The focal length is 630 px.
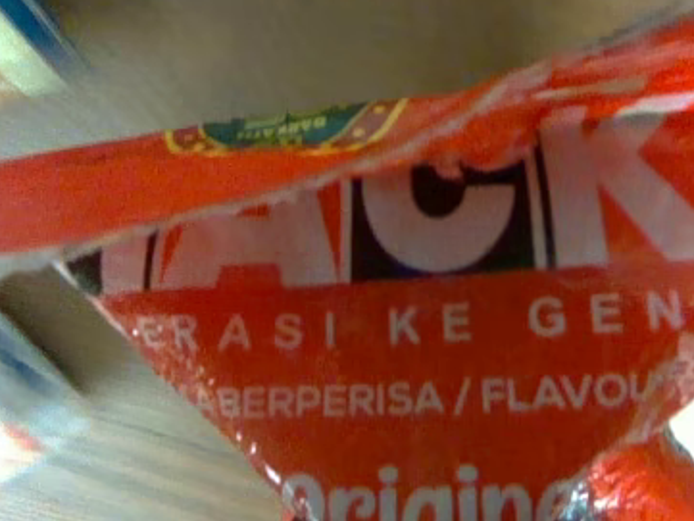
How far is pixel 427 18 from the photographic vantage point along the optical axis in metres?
0.145

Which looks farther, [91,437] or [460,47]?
[91,437]

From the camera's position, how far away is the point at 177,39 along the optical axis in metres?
0.161

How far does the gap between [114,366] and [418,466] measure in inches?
6.03

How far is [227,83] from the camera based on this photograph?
0.162 m

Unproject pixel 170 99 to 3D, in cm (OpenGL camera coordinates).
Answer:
(-4.5, 4.2, -16.7)

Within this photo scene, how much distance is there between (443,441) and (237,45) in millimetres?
122

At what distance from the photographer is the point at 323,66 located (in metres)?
0.155

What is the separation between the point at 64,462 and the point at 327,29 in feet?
0.535

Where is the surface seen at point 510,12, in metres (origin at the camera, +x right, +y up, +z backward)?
(0.038, 0.058, -0.140)

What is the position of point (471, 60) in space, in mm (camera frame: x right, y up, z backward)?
(30, 48, -146)

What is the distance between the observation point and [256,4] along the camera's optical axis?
0.154m

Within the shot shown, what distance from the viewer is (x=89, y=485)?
0.219 metres

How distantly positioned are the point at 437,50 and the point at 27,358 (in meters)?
0.146

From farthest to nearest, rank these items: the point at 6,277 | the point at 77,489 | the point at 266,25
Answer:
the point at 77,489 > the point at 6,277 > the point at 266,25

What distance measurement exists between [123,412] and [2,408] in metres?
0.034

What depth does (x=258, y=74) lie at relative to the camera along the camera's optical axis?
0.159 m

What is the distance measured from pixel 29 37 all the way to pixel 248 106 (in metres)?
0.051

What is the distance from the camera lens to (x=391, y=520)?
0.211 feet

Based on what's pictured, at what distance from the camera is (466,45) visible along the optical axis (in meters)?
0.145

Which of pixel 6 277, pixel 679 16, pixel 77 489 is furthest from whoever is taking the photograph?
pixel 77 489

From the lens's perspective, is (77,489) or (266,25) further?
(77,489)

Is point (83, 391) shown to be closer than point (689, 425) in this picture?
No
